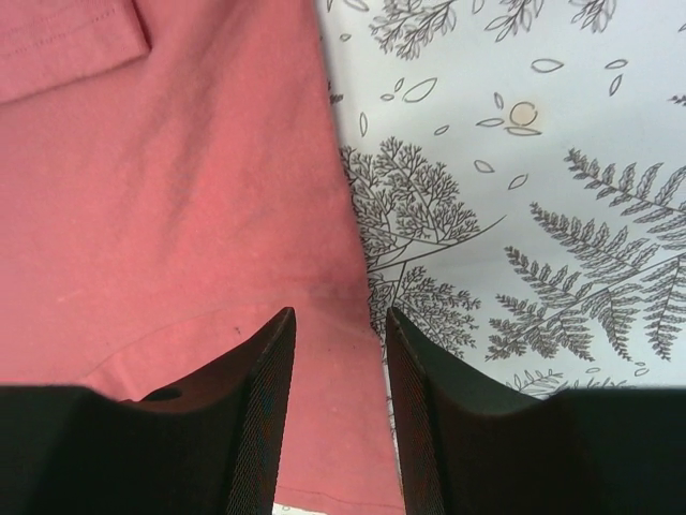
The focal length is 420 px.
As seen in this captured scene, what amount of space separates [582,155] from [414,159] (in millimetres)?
51

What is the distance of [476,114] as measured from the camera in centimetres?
13.0

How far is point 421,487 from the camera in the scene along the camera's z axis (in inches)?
3.16

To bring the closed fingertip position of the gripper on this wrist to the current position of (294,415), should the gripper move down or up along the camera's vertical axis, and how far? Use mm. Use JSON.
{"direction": "down", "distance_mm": 63}

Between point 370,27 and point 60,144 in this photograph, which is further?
point 60,144

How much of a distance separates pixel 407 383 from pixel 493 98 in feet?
0.290

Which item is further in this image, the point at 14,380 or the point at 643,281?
the point at 14,380

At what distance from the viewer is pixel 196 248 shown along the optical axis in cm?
18.0

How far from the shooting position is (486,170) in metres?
0.138

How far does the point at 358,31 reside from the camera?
0.411 ft

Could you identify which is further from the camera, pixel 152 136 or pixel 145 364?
pixel 145 364

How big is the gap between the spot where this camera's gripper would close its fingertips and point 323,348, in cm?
5.1

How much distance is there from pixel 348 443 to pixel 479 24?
201mm

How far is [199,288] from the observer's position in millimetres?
192

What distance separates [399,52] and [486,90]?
0.093 ft

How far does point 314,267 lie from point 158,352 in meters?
0.111

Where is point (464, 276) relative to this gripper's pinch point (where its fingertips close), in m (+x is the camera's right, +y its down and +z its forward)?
(0.047, -0.014, 0.010)

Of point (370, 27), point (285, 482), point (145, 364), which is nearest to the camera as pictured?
point (370, 27)

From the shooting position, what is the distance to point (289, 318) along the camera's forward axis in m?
0.131

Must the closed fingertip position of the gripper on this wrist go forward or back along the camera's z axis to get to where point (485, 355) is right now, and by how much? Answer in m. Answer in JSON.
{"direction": "forward", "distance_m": 0.028}

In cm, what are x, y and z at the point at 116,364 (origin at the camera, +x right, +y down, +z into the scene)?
(-13.0, 5.8, 23.9)

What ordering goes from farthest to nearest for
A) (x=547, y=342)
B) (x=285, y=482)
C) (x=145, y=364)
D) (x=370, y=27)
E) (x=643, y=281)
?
(x=285, y=482) → (x=145, y=364) → (x=547, y=342) → (x=643, y=281) → (x=370, y=27)

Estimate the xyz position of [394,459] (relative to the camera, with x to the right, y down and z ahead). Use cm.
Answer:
(2.8, 10.6, 22.5)

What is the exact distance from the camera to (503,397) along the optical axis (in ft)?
0.239

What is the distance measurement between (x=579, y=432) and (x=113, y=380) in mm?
273

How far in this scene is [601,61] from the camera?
0.115m

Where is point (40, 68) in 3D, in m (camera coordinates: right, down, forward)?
(-0.111, -0.071, 0.152)
